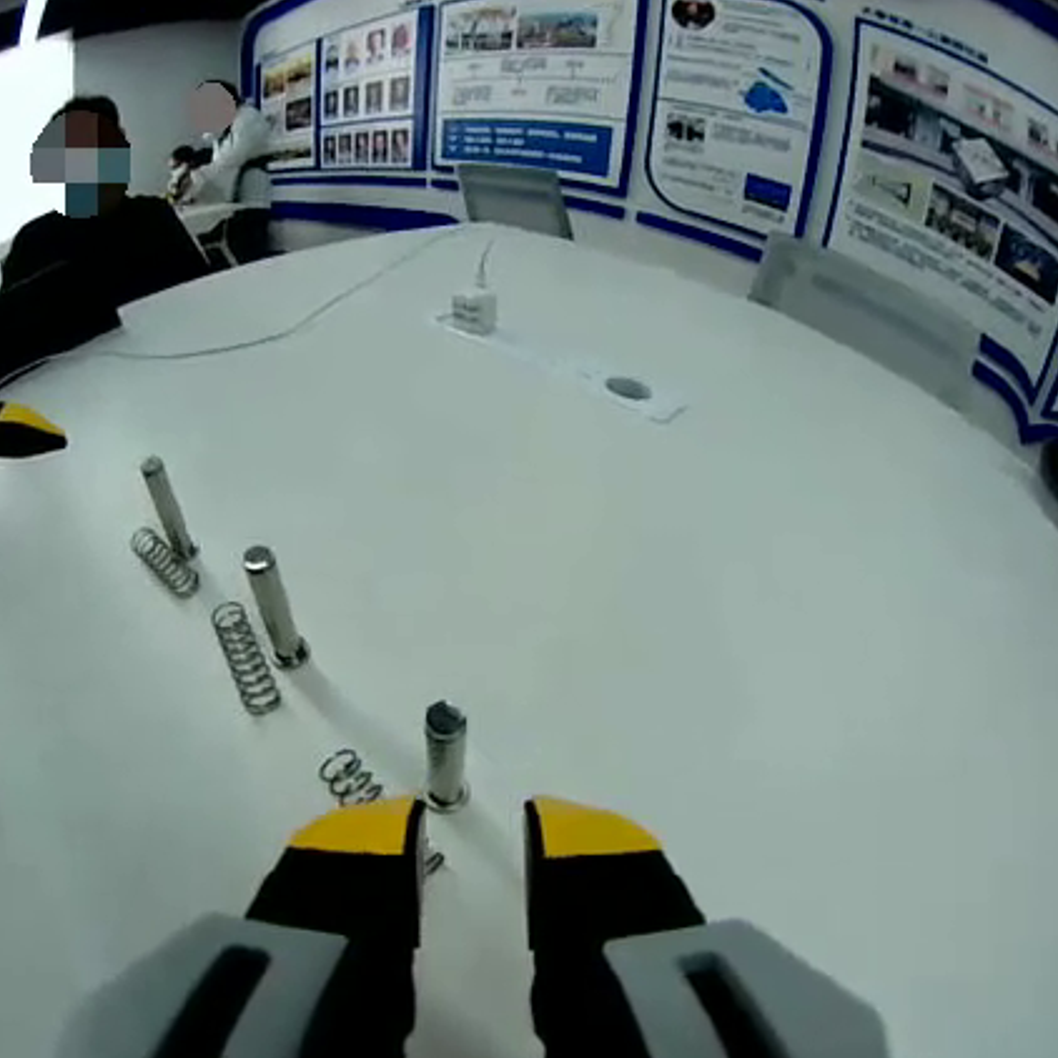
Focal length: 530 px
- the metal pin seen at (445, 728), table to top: 58 millimetres.
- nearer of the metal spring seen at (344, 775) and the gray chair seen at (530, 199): The metal spring.
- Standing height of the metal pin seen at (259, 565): 57 millimetres.
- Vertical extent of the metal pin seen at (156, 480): 53 millimetres.
